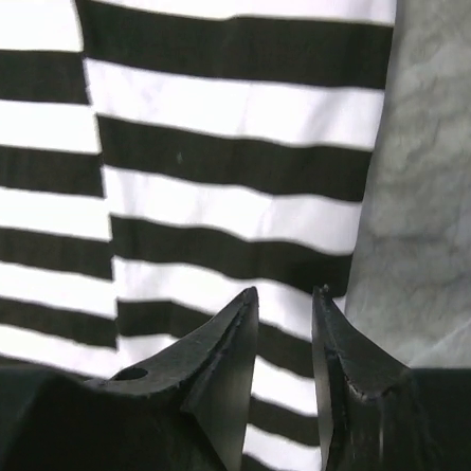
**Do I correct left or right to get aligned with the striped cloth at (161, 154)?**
Left

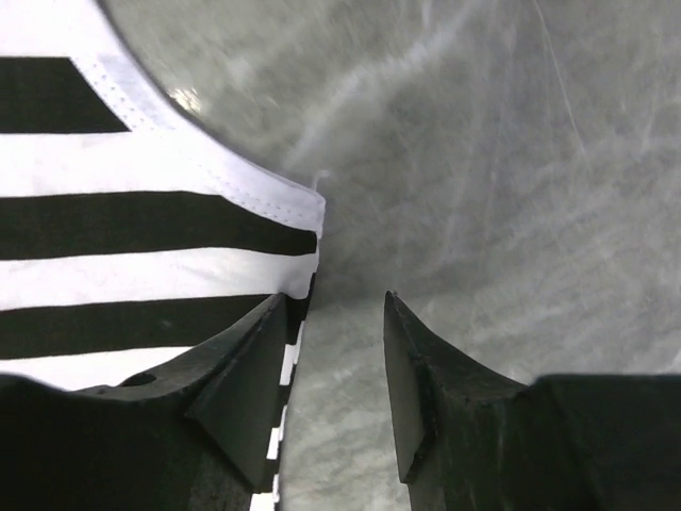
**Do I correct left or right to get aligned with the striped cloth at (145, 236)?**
Left

